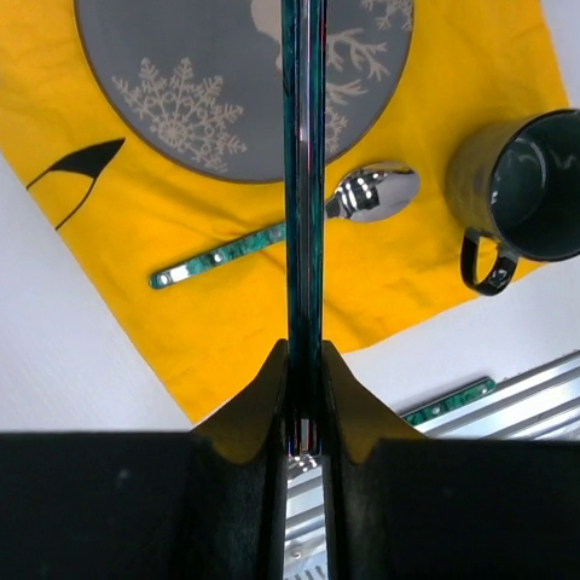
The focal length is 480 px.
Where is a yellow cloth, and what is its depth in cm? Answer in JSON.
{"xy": [480, 65], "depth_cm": 33.5}
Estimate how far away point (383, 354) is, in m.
0.398
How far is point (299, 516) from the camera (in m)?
0.437
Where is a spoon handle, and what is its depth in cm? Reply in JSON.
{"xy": [257, 241], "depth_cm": 35.2}
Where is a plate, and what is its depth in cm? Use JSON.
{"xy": [187, 69], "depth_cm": 31.5}
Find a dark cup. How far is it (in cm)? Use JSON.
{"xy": [537, 184], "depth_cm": 36.0}
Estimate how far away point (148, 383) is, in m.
0.385
